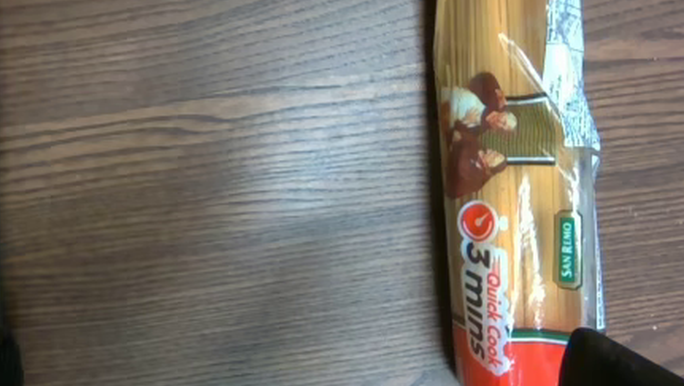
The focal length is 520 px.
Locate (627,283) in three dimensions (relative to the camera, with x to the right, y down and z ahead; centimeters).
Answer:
(15.5, 4.9, 30.3)

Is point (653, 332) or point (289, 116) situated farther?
point (653, 332)

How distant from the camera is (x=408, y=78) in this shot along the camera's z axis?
0.906 ft

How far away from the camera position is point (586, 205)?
0.23 metres

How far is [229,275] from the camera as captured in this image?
0.868 ft

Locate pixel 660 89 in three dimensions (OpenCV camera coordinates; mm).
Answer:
(174, -57, 301)

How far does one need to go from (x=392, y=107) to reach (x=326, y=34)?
0.05 meters

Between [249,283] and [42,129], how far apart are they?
0.13 metres

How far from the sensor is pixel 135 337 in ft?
0.85

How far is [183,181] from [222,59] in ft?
0.22

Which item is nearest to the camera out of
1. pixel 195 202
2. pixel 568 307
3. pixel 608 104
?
pixel 568 307

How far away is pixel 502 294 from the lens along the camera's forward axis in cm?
23.8

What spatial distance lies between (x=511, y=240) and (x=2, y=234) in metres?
0.25

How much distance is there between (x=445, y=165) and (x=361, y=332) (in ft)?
0.32

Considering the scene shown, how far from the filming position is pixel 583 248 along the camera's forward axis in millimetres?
233

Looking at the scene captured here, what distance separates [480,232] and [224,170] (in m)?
0.13

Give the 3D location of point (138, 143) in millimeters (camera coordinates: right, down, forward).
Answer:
(-104, -25, 253)

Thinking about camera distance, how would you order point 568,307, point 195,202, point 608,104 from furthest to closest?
point 608,104
point 195,202
point 568,307

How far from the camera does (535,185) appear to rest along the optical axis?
0.23 meters

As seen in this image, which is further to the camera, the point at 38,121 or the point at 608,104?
the point at 608,104

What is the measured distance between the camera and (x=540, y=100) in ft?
0.75

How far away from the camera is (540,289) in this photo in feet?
0.77
